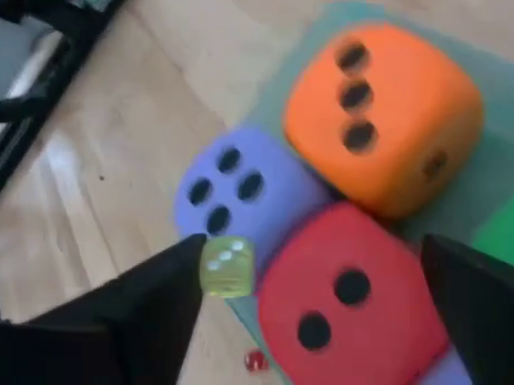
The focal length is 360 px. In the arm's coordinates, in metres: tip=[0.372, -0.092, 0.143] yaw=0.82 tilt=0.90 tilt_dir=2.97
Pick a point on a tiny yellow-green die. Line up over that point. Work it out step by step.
Tiny yellow-green die: pixel (227, 253)
Spot straight below the gripper: (375, 268)
Gap right in the image ≈ -0.016 m
Gap up in the image ≈ -0.004 m
Image right, in the arm's axes = (cos(yaw), sin(yaw)) = (cos(0.82), sin(0.82)) = (0.682, 0.731)
Image up, in the arm's axes = (-sin(yaw), cos(yaw)) = (-0.731, 0.682)
Move = gap right × image right + gap up × image up = -0.016 × (0.682, 0.731) + (-0.004) × (-0.731, 0.682) = (-0.008, -0.014) m
Goal = tip + move = (0.372, -0.092) + (-0.008, -0.014) = (0.364, -0.106) m
Distance to move = √((-0.008)² + (-0.014)²) = 0.016 m
Lined up already (within 0.02 m)? 0.016 < 0.02, so yes
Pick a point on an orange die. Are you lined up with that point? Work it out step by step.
Orange die: pixel (384, 109)
Spot straight below the gripper: (375, 268)
Gap right in the image ≈ 0.012 m
Gap up in the image ≈ 0.069 m
Image right, in the arm's axes = (cos(yaw), sin(yaw)) = (cos(0.82), sin(0.82)) = (0.682, 0.731)
Image up, in the arm's axes = (-sin(yaw), cos(yaw)) = (-0.731, 0.682)
Move = gap right × image right + gap up × image up = 0.012 × (0.682, 0.731) + 0.069 × (-0.731, 0.682) = (-0.042, 0.056) m
Goal = tip + move = (0.372, -0.092) + (-0.042, 0.056) = (0.330, -0.036) m
Distance to move = √((-0.042)² + 0.056²) = 0.070 m
Lined up (within 0.02 m)? 0.070 ≥ 0.02, so no
